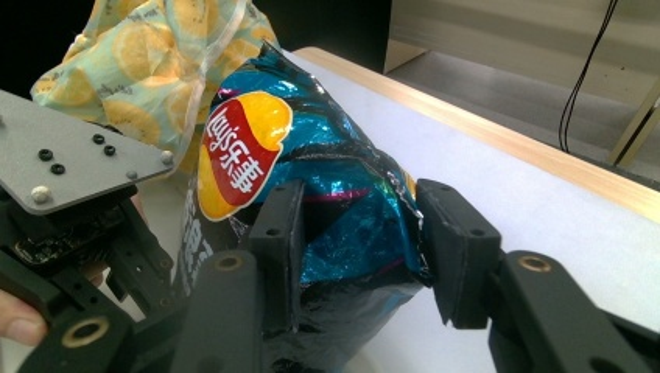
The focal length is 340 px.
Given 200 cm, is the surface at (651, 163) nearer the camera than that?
Yes

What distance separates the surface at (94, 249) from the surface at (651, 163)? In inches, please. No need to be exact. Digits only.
65

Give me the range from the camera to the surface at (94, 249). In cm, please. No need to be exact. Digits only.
18

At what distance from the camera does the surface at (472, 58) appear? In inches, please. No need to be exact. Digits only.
56

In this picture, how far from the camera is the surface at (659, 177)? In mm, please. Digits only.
1196

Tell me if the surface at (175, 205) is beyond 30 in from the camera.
No

